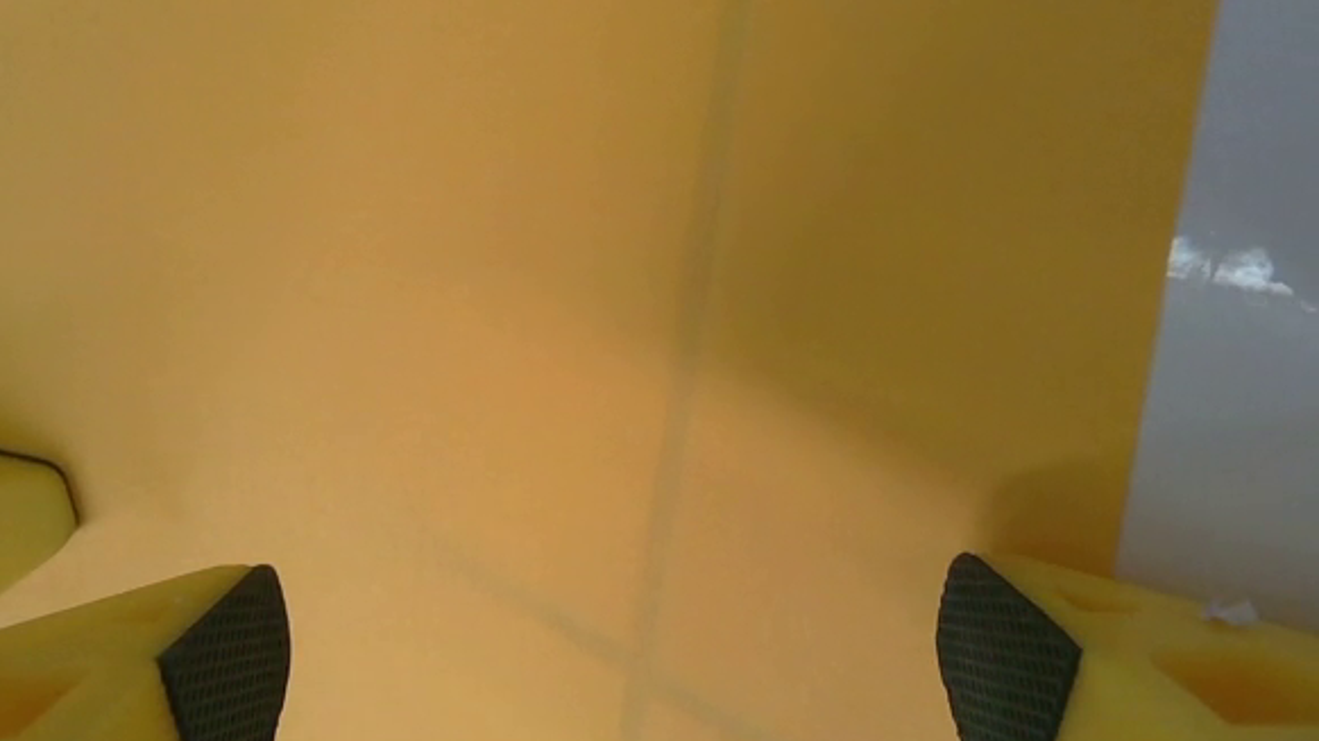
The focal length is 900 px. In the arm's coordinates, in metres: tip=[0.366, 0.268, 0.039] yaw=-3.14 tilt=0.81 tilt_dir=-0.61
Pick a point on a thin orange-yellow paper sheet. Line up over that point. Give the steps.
Thin orange-yellow paper sheet: at (590, 273)
Spot straight below the gripper: (749, 540)
Error right in the picture ≈ -0.024 m
Error up in the picture ≈ 0.034 m
Picture right, in the arm's axes = (cos(yaw), sin(yaw)) = (cos(-3.14), sin(-3.14)) = (-1.000, -0.002)
Picture up, in the arm's axes = (-sin(yaw), cos(yaw)) = (0.002, -1.000)
Move = error right * picture right + error up * picture up = -0.024 * (-1.000, -0.002) + 0.034 * (0.002, -1.000) = (0.024, -0.034) m
Goal = tip + move = (0.366, 0.268) + (0.024, -0.034) = (0.390, 0.234) m
Distance to move = sqrt(0.024^2 + (-0.034)^2) = 0.042 m
Lined up to begin with (within 0.02 m)? 0.042 >= 0.02, so no
